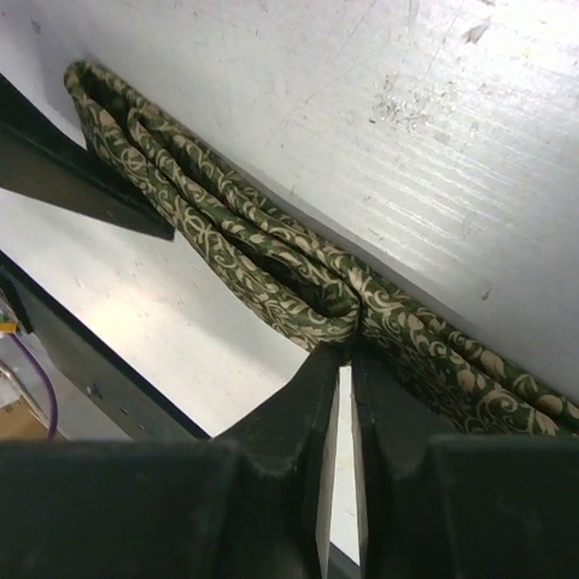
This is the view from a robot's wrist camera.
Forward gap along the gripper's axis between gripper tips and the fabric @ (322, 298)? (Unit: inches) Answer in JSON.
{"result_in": 0.2}
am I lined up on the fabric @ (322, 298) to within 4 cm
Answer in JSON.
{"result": true}
